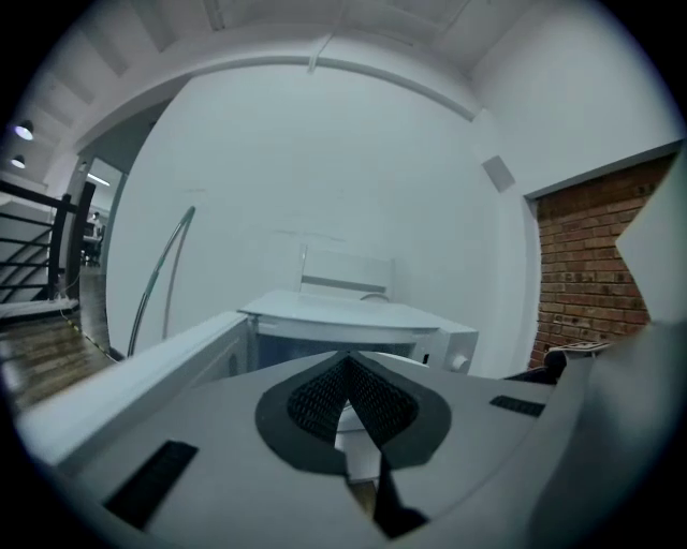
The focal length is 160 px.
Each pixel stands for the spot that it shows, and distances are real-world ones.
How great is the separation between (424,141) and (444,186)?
289mm

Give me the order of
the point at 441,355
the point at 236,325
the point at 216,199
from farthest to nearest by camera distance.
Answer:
the point at 216,199, the point at 441,355, the point at 236,325

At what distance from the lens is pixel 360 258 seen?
0.576m

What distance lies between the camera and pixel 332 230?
0.591 meters

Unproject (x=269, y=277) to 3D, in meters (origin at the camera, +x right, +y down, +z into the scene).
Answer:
(-0.266, 0.017, 0.549)

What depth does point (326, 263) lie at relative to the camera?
55.1 cm

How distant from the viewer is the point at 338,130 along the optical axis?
2.003ft

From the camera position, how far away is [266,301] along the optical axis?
0.286 m

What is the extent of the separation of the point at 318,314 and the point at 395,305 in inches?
12.94

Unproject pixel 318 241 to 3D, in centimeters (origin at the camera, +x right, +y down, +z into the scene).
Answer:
(-9.4, -11.2, 58.0)

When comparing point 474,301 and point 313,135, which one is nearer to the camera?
point 313,135

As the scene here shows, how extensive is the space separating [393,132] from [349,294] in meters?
0.834

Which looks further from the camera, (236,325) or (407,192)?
(407,192)

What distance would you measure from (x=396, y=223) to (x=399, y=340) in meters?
0.503

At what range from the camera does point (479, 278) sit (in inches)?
27.49

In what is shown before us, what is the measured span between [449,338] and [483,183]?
1.084 meters

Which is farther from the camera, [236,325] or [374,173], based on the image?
[374,173]

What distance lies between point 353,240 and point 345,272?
0.132m

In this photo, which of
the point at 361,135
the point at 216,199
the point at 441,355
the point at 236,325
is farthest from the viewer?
the point at 361,135

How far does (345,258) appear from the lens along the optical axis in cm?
56.5

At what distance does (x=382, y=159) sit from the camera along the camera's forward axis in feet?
2.089

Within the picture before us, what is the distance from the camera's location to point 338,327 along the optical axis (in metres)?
0.237

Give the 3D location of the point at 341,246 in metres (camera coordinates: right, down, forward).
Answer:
(-0.008, -0.098, 0.592)
